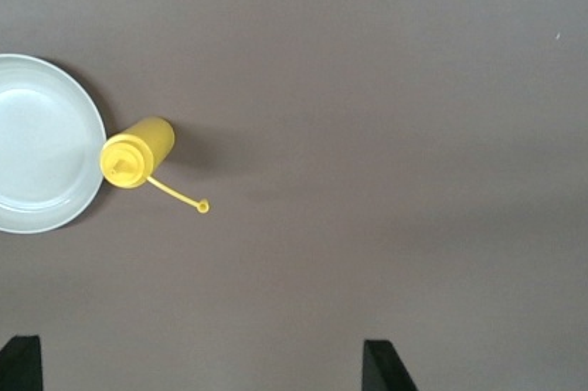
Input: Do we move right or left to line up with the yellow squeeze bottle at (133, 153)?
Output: left
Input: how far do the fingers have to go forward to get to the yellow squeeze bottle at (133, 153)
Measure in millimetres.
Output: 299
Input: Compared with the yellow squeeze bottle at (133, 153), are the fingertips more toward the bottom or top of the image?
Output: bottom
